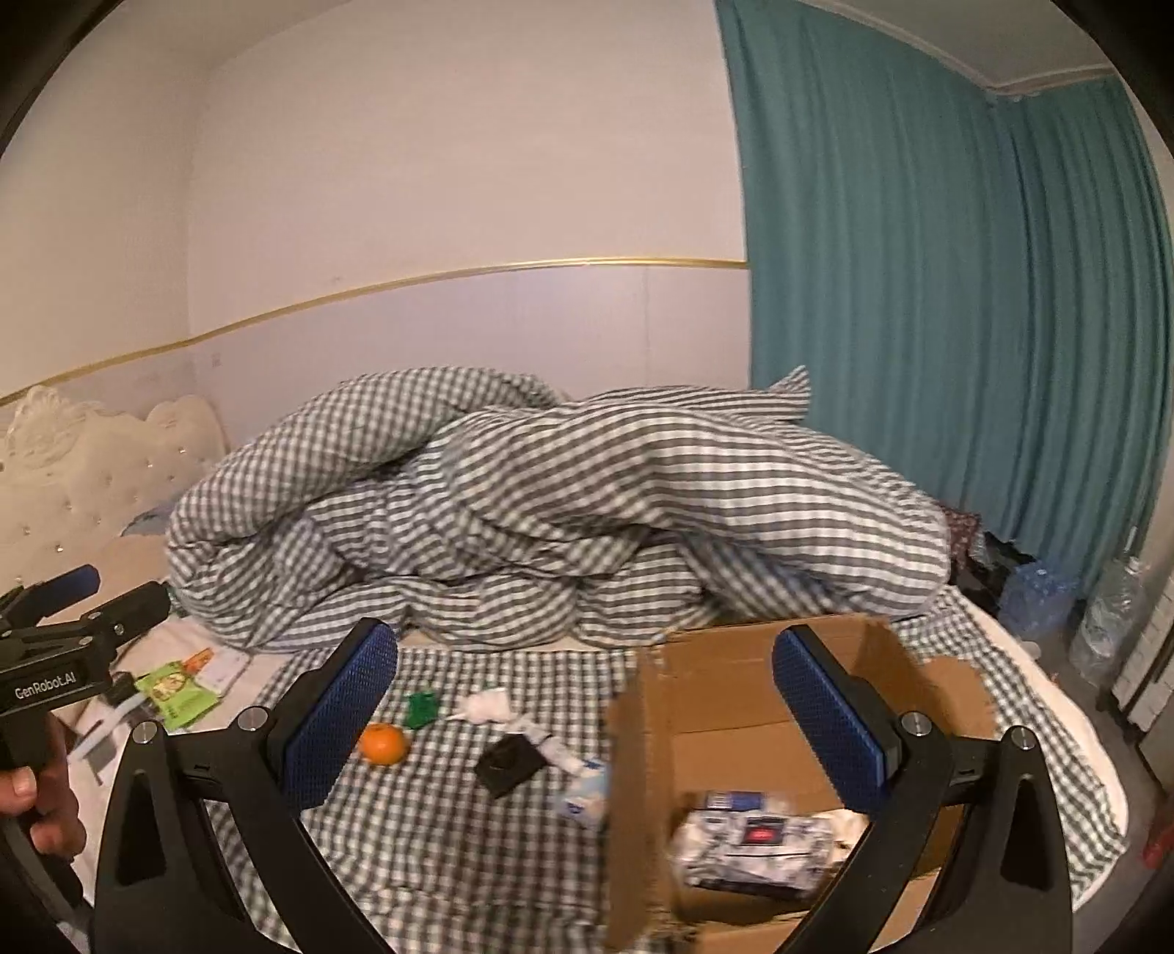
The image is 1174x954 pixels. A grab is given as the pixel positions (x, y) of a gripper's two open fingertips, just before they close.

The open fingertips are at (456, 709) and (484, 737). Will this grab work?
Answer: Yes

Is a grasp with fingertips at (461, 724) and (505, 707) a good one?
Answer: No

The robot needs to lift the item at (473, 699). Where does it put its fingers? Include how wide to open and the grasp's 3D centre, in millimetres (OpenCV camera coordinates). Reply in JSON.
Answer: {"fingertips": [[447, 723], [518, 707]], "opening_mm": 88, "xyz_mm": [-123, 263, 479]}

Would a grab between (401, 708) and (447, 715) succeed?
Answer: Yes

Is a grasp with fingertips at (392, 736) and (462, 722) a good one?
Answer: No

